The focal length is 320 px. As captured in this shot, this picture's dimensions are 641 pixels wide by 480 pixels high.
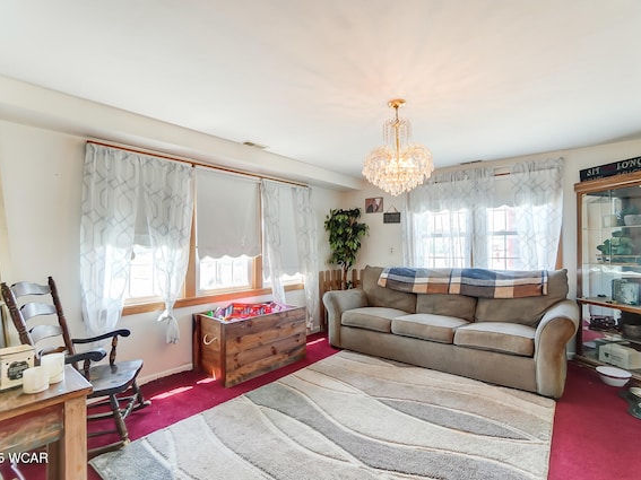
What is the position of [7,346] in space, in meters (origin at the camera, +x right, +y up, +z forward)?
(-1.95, -0.66, 2.04)

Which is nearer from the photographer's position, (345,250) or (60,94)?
(60,94)

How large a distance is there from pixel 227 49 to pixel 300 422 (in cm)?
238

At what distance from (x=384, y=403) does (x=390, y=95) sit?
2301 millimetres

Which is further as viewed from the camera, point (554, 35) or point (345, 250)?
point (345, 250)

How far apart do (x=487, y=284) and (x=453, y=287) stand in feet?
1.16

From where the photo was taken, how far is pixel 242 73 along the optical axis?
6.46 ft

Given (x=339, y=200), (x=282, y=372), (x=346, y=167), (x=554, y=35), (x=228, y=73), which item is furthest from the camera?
(x=339, y=200)

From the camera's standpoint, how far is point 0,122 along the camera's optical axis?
7.54 feet

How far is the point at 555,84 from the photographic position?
208 cm

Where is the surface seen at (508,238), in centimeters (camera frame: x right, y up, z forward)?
(229, 1, 392)

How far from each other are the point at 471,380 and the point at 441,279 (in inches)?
46.1

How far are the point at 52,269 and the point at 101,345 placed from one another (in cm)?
71

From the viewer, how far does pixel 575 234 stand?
11.6 feet

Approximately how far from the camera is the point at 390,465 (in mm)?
1811

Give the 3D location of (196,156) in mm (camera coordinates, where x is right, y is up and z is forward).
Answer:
(-1222, 823, 3204)

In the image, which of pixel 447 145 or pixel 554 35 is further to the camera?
pixel 447 145

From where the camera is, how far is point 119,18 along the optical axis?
4.86 ft

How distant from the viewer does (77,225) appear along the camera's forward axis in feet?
8.68

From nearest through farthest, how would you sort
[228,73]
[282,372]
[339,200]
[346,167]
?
[228,73] → [282,372] → [346,167] → [339,200]

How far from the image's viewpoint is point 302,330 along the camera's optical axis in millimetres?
3624

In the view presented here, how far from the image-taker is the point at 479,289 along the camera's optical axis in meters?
3.51

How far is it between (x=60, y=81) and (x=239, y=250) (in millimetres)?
2131
